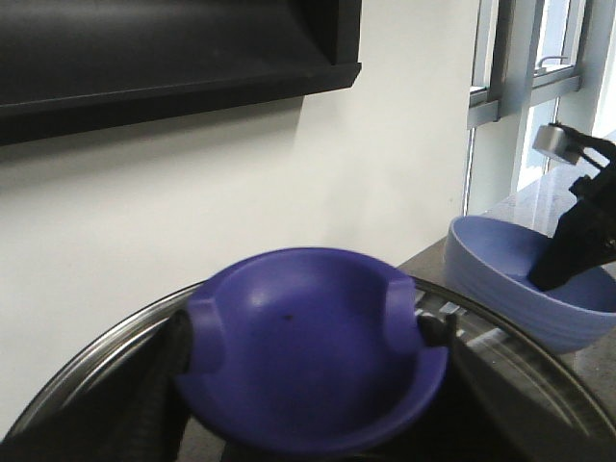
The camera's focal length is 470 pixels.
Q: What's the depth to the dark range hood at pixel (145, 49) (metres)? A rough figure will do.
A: 0.32 m.
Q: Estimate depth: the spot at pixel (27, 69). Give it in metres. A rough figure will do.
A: 0.27 m.
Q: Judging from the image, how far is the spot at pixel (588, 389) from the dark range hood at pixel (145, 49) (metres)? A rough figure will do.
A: 0.31 m.
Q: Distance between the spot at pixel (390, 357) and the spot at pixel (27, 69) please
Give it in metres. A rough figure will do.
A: 0.27 m.
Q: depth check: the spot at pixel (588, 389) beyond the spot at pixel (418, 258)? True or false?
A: False.
